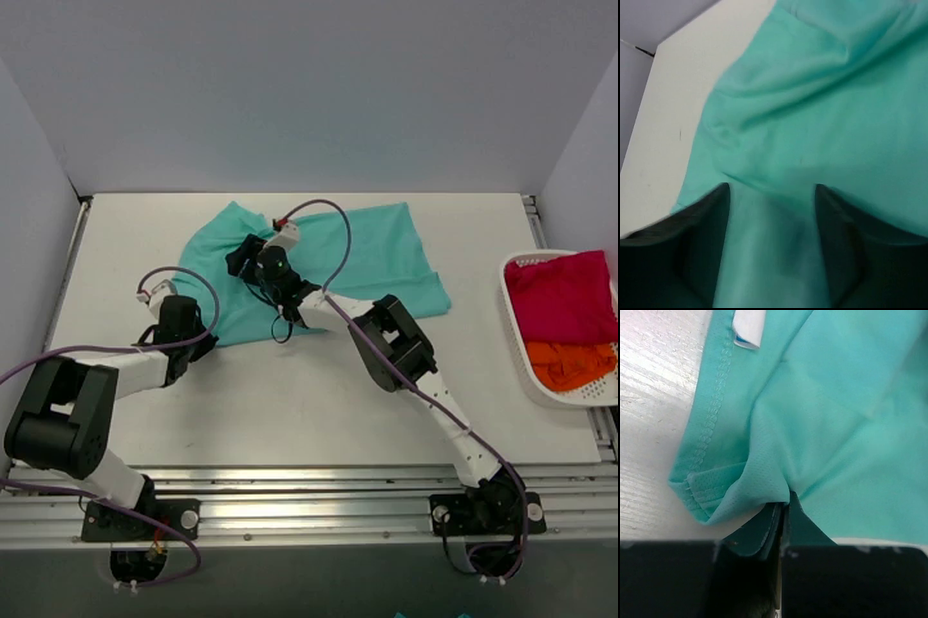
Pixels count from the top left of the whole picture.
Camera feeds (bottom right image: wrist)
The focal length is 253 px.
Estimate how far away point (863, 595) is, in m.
0.03
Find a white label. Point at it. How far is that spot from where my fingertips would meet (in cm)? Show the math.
Where the fingertips would meet: pixel (787, 496), depth ≈ 14.9 cm
White label: pixel (748, 326), depth ≈ 12.5 cm
Forward = object depth − fingertip depth = 12.5 − 14.9 = -2.4 cm
Right of the fingertips ≈ -1.9 cm
Down from the fingertips ≈ -8.7 cm
Distance = √(forward² + right² + down²) = √((-2.4)² + (-1.9)² + (-8.7)²) = 9.2 cm
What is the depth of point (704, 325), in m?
0.12
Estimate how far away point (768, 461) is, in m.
0.13
